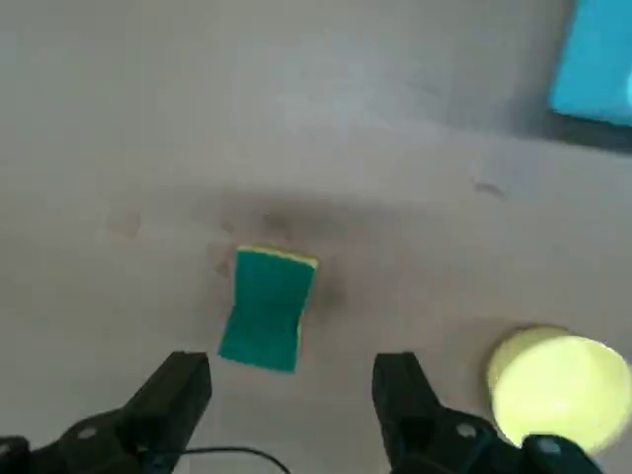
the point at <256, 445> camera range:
39 cm
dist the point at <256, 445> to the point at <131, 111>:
34 cm
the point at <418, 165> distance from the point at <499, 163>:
7 cm
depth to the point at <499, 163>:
33 cm
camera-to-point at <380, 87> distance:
31 cm
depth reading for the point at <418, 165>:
33 cm
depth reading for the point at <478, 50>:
30 cm
